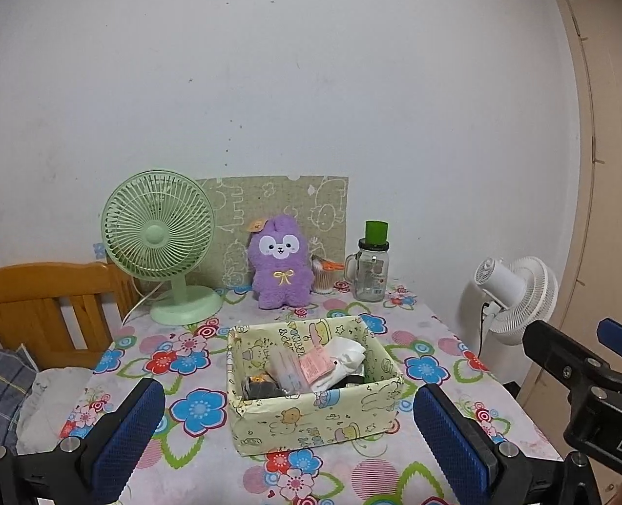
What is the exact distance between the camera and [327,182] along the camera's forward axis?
0.746 m

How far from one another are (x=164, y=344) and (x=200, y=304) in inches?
5.50

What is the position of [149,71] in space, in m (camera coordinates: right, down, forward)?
(-0.379, -0.467, 0.566)

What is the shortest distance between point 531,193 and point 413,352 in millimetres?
848

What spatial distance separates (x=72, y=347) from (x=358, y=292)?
89.1cm

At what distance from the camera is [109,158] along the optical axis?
1.989ft

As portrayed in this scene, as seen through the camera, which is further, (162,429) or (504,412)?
(504,412)

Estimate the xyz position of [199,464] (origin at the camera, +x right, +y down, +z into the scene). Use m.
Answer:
(-0.128, 0.246, 0.270)

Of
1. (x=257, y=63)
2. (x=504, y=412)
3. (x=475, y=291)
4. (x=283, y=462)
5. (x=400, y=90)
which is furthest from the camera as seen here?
(x=475, y=291)

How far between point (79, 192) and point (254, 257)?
51.0cm

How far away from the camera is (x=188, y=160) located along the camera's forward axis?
661 mm

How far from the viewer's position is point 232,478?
0.257m

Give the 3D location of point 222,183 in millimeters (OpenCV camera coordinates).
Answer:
(-210, -171, 697)

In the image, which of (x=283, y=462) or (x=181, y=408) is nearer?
(x=283, y=462)

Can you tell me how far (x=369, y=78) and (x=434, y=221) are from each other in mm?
444

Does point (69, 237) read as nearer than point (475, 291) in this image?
Yes

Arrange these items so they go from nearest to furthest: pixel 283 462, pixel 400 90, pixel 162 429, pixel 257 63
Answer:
pixel 283 462 → pixel 162 429 → pixel 257 63 → pixel 400 90

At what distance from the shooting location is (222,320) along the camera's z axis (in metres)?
0.601

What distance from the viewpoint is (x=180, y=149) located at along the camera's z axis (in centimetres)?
64.8

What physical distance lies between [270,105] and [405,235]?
502 mm

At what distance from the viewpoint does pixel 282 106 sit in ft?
2.196

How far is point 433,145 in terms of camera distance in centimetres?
76.9

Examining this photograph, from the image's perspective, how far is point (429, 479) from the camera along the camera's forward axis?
10.02 inches
